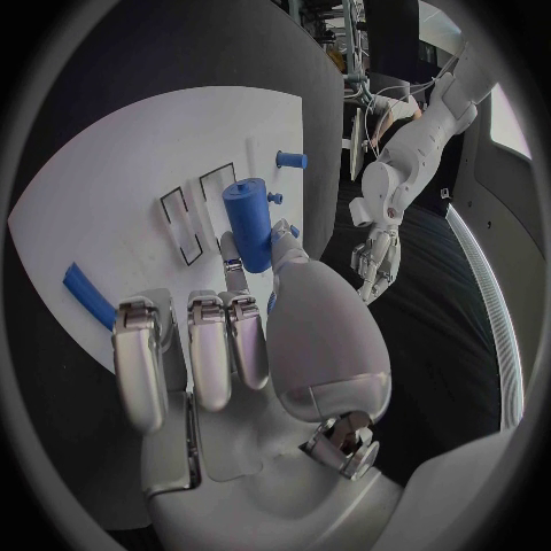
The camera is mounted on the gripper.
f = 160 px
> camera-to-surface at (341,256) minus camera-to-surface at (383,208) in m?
0.915
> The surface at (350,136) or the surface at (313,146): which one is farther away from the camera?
surface at (350,136)
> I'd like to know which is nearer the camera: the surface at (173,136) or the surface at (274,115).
surface at (173,136)
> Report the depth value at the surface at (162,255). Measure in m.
0.121
